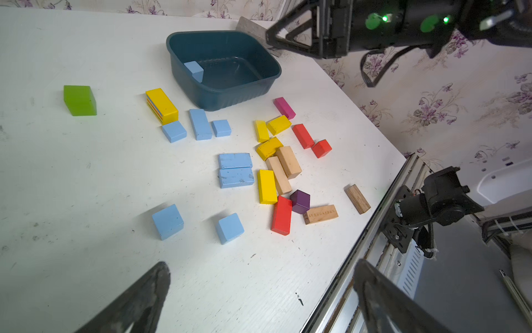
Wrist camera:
### Can you tell how far the blue building block at <230, 229> is from the camera?
The depth is 26.9 centimetres.

### Estimate how much forward motion is left before the fingertips draw even with the yellow block at <159, 103>.
Looks like 27.3 centimetres.

### How far does the yellow block at <159, 103> sit to either side of the jaws?
Something like 18.0 centimetres to the left.

### Lateral offset, tool tip to the blue building block at <230, 229>?
Looks like 4.7 centimetres to the left.

